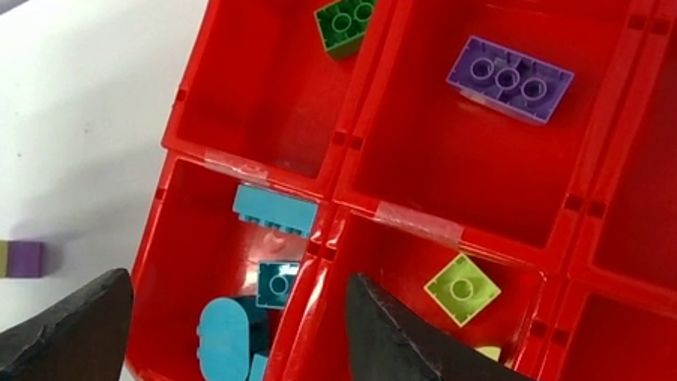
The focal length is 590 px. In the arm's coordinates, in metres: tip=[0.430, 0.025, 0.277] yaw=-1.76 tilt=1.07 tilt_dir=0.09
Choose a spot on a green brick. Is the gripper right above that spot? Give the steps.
Green brick: at (346, 17)
Spot straight below the gripper: (427, 287)
Gap right in the image ≈ -0.044 m
Gap up in the image ≈ 0.177 m
Image right, in the arm's axes = (cos(yaw), sin(yaw)) = (cos(-1.76), sin(-1.76)) = (-0.188, -0.982)
Image up, in the arm's axes = (-sin(yaw), cos(yaw)) = (0.982, -0.188)
Move = gap right * image right + gap up * image up = -0.044 * (-0.188, -0.982) + 0.177 * (0.982, -0.188) = (0.182, 0.010) m
New position = tip + move = (0.430, 0.025) + (0.182, 0.010) = (0.612, 0.035) m
Distance to move = sqrt(0.182^2 + 0.010^2) = 0.182 m
Lined up (within 0.02 m)? 0.182 >= 0.02, so no
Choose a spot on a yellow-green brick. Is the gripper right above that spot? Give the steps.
Yellow-green brick: at (461, 287)
Spot straight below the gripper: (427, 287)
Gap right in the image ≈ 0.020 m
Gap up in the image ≈ 0.000 m
Image right, in the arm's axes = (cos(yaw), sin(yaw)) = (cos(-1.76), sin(-1.76)) = (-0.188, -0.982)
Image up, in the arm's axes = (-sin(yaw), cos(yaw)) = (0.982, -0.188)
Move = gap right * image right + gap up * image up = 0.020 * (-0.188, -0.982) + 0.000 * (0.982, -0.188) = (-0.004, -0.020) m
New position = tip + move = (0.430, 0.025) + (-0.004, -0.020) = (0.426, 0.005) m
Distance to move = sqrt((-0.004)^2 + (-0.020)^2) = 0.02040 m
Lined up (within 0.02 m)? 0.02040 >= 0.02, so no
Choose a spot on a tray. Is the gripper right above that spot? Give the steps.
Tray: at (209, 29)
Spot straight below the gripper: (427, 287)
Gap right in the image ≈ -0.115 m
Gap up in the image ≈ 0.160 m
Image right, in the arm's axes = (cos(yaw), sin(yaw)) = (cos(-1.76), sin(-1.76)) = (-0.188, -0.982)
Image up, in the arm's axes = (-sin(yaw), cos(yaw)) = (0.982, -0.188)
Move = gap right * image right + gap up * image up = -0.115 * (-0.188, -0.982) + 0.160 * (0.982, -0.188) = (0.179, 0.083) m
New position = tip + move = (0.430, 0.025) + (0.179, 0.083) = (0.609, 0.108) m
Distance to move = sqrt(0.179^2 + 0.083^2) = 0.197 m
Lined up (within 0.02 m)? 0.197 >= 0.02, so no
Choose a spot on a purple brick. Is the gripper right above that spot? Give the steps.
Purple brick: at (509, 77)
Spot straight below the gripper: (427, 287)
Gap right in the image ≈ 0.053 m
Gap up in the image ≈ 0.124 m
Image right, in the arm's axes = (cos(yaw), sin(yaw)) = (cos(-1.76), sin(-1.76)) = (-0.188, -0.982)
Image up, in the arm's axes = (-sin(yaw), cos(yaw)) = (0.982, -0.188)
Move = gap right * image right + gap up * image up = 0.053 * (-0.188, -0.982) + 0.124 * (0.982, -0.188) = (0.112, -0.075) m
New position = tip + move = (0.430, 0.025) + (0.112, -0.075) = (0.542, -0.050) m
Distance to move = sqrt(0.112^2 + (-0.075)^2) = 0.135 m
Lined up (within 0.02 m)? 0.135 >= 0.02, so no
